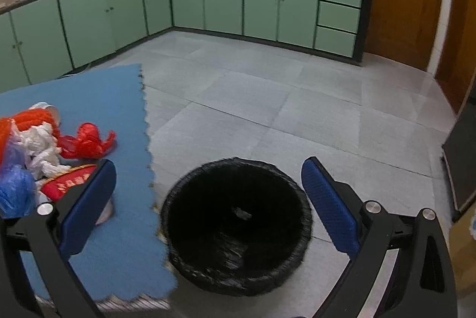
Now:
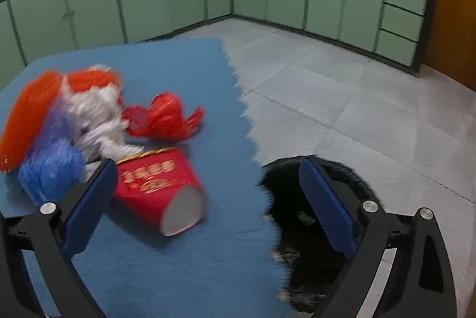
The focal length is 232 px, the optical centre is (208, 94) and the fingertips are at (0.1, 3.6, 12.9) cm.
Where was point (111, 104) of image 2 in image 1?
[46, 137]
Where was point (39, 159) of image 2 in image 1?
[3, 180]
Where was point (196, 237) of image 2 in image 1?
[109, 226]
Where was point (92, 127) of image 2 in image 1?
[36, 154]
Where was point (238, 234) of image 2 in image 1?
[136, 222]
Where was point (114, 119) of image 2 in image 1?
[49, 147]
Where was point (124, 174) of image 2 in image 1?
[59, 185]
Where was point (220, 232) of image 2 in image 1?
[125, 221]
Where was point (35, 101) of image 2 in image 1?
out of view
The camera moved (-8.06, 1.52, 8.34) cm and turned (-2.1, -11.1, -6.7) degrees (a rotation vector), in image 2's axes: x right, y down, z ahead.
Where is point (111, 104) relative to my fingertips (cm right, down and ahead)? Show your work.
Same point in image 1: (46, 137)
Lens distortion: too large to triangulate
Estimated depth ≈ 23.5 cm
Right of the camera ≈ -10.6 cm
Down from the camera ≈ 1.1 cm
Offset = (right, down, depth) - fingertips = (-10.6, 1.1, 23.5) - (0.1, 3.6, 12.9) = (-10.7, -2.5, 10.6) cm
Between the fingers? no
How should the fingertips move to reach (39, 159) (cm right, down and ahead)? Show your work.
Same point in image 1: (3, 180)
Lens distortion: too large to triangulate
Estimated depth ≈ 15.5 cm
Right of the camera ≈ -14.8 cm
Down from the camera ≈ 5.7 cm
Offset = (right, down, depth) - fingertips = (-14.8, 5.7, 15.5) - (0.1, 3.6, 12.9) = (-14.9, 2.1, 2.6) cm
Between the fingers? no
